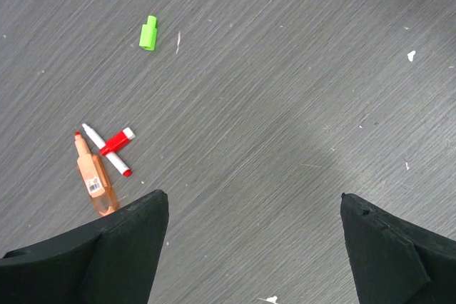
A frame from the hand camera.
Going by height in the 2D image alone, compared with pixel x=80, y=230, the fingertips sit higher.
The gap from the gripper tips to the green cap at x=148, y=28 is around 0.269 m.
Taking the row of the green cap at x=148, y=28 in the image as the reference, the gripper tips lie below it.
